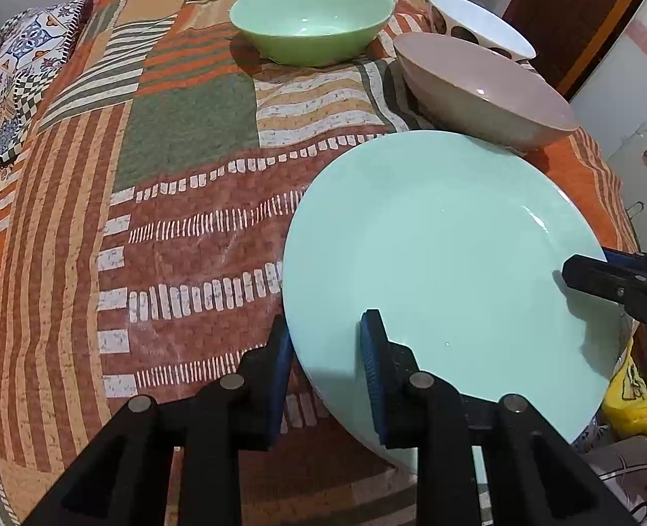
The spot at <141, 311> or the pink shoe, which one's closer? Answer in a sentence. This photo doesn't show any pink shoe.
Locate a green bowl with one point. <312, 23>
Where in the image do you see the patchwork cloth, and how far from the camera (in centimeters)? <177, 218>, 16.7 centimetres
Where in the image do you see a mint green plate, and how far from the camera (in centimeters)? <442, 269>, 14.5 centimetres
